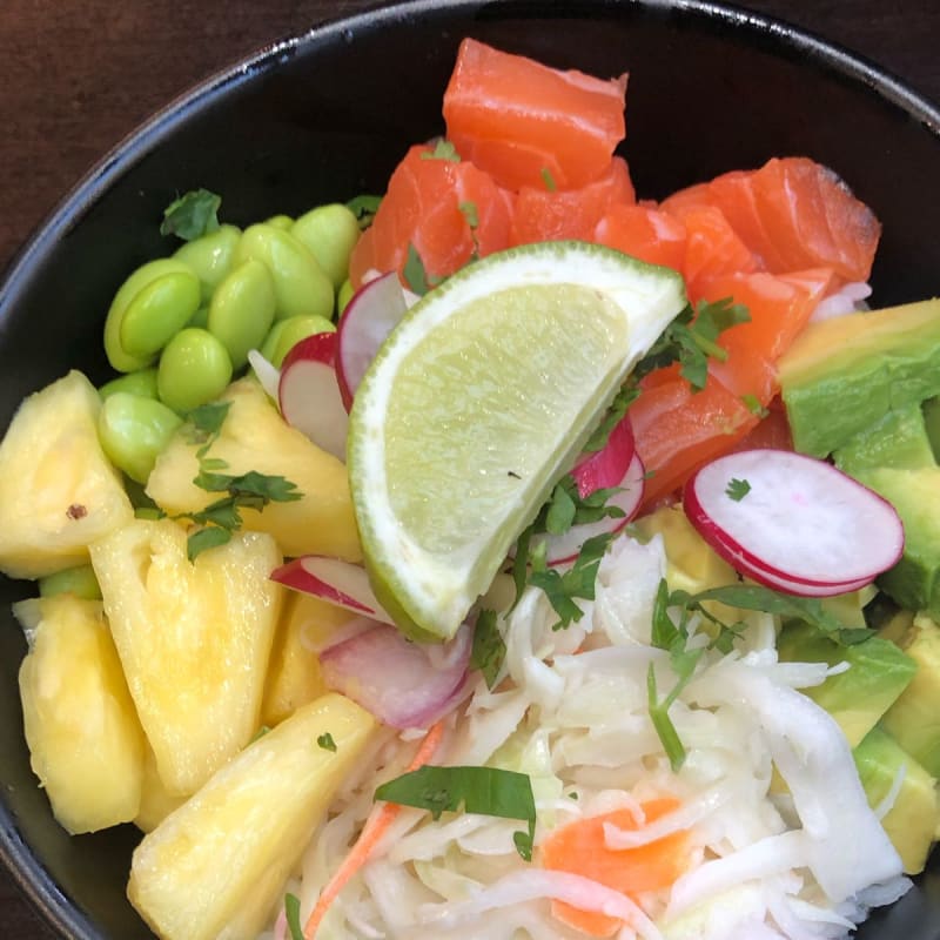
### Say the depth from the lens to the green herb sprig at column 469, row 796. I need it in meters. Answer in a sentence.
In camera coordinates, the green herb sprig at column 469, row 796 has a depth of 0.180 meters.

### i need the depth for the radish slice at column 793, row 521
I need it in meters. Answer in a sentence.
The distance between the lens and the radish slice at column 793, row 521 is 0.188 meters.

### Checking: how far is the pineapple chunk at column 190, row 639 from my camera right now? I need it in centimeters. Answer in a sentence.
Along the camera's viewing axis, the pineapple chunk at column 190, row 639 is 18.5 centimeters out.

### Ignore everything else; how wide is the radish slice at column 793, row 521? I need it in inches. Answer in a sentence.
From the image, the width of the radish slice at column 793, row 521 is estimated at 0.6 inches.

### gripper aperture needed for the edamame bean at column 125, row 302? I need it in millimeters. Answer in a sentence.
The edamame bean at column 125, row 302 is approximately 9 millimeters in width.

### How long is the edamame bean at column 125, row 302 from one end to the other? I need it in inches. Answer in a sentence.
At its longest, the edamame bean at column 125, row 302 measures roughly 0.6 inches.

